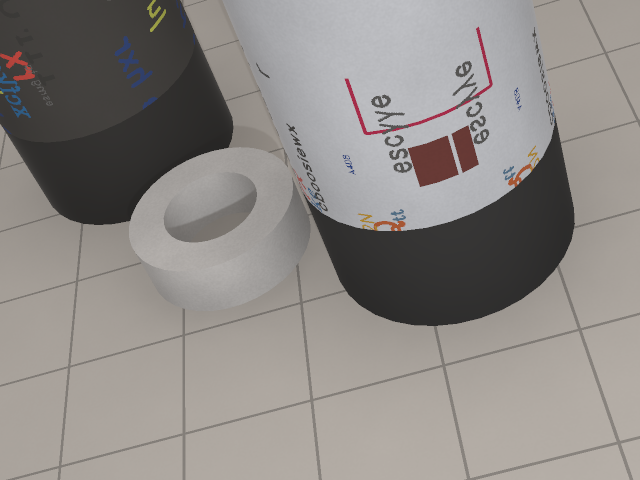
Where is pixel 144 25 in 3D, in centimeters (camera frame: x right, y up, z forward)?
(-5.7, 6.9, 37.6)

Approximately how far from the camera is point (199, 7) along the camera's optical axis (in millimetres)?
503

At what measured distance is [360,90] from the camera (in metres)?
0.28

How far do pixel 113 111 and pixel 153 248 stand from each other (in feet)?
0.16

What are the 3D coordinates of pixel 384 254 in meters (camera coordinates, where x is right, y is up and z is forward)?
(0.018, -0.004, 0.320)

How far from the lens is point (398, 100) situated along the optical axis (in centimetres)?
27.9

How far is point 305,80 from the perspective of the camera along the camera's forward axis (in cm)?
28.1

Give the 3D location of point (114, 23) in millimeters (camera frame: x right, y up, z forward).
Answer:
(-65, 68, 367)

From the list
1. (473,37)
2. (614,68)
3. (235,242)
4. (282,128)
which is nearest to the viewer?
(473,37)

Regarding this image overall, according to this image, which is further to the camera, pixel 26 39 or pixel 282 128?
pixel 26 39

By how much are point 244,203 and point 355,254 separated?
0.253ft

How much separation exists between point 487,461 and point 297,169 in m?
0.09

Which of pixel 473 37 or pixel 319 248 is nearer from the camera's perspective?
pixel 473 37

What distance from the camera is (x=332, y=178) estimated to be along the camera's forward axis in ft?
1.00

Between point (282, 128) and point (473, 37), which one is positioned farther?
point (282, 128)

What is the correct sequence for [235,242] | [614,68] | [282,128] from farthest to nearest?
[614,68]
[235,242]
[282,128]

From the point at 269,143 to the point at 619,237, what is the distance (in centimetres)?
13.7

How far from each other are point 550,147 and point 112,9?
14.4 cm

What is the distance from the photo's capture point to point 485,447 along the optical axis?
11.94 inches

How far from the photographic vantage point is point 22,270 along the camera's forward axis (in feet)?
1.35

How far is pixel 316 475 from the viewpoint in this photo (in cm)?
31.3

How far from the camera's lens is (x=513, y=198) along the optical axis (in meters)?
0.31
